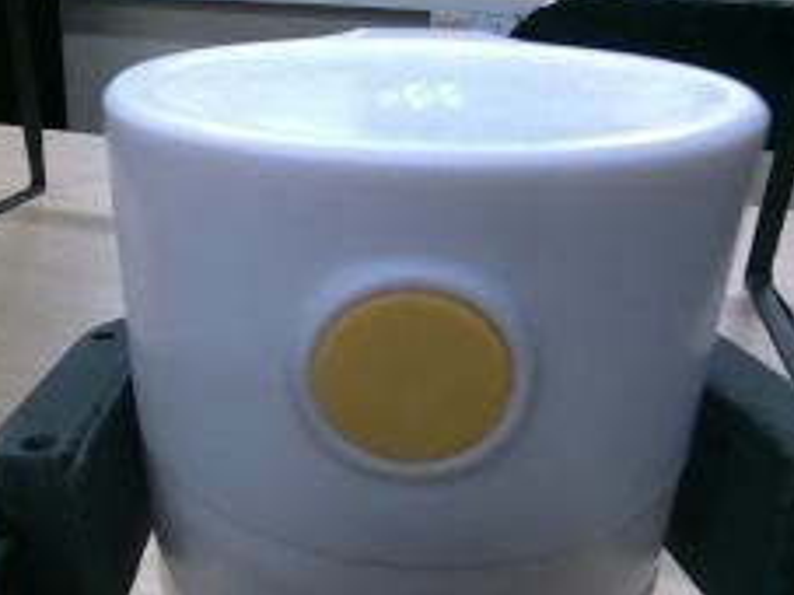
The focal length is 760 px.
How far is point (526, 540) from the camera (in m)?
0.064
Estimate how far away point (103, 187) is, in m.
0.551
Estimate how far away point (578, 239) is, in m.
0.053
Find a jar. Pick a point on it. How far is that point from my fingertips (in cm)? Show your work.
Where the fingertips would meet: pixel (385, 359), depth ≈ 11.2 cm
Jar: pixel (410, 250), depth ≈ 5.3 cm
Ahead = object depth - fingertip depth = 5.3 - 11.2 = -5.9 cm
Right of the fingertips ≈ -0.3 cm
Down from the fingertips ≈ -1.1 cm
Total distance = √(ahead² + right² + down²) = √((-5.9)² + (-0.3)² + (-1.1)²) = 6.0 cm
